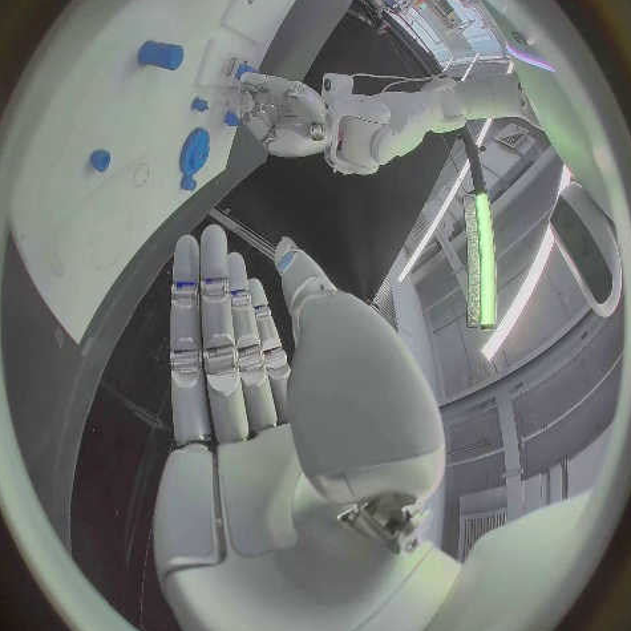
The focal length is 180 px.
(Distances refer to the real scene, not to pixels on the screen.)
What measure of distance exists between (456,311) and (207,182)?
10.573ft

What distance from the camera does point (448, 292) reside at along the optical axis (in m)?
2.460

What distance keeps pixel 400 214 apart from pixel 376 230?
0.724ft

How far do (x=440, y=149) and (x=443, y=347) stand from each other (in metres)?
2.313

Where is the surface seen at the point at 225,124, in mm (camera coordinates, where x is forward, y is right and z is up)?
(226, -160, 276)

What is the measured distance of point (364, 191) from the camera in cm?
107.9

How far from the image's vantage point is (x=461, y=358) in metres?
2.155

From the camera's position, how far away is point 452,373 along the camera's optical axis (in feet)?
7.255

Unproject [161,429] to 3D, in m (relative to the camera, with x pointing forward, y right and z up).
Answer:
(0.509, -0.624, -0.375)

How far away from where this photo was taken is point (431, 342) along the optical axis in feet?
8.478

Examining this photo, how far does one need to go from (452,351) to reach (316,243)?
251.6 centimetres

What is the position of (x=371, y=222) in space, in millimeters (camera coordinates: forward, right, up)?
(1199, 405, 537)

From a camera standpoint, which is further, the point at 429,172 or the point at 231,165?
the point at 429,172

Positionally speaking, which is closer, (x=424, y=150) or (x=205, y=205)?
(x=205, y=205)

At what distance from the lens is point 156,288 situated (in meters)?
0.642

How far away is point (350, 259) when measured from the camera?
4.374 feet

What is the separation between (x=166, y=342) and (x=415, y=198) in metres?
1.708

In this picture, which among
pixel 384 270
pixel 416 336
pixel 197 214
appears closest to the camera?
pixel 197 214

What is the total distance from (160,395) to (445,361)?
323.0 cm

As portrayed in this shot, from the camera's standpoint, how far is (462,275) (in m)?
1.946

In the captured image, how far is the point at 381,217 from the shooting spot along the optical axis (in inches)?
46.67

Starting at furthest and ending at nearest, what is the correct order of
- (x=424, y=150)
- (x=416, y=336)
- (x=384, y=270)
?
(x=416, y=336)
(x=384, y=270)
(x=424, y=150)

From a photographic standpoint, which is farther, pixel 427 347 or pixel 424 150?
pixel 427 347
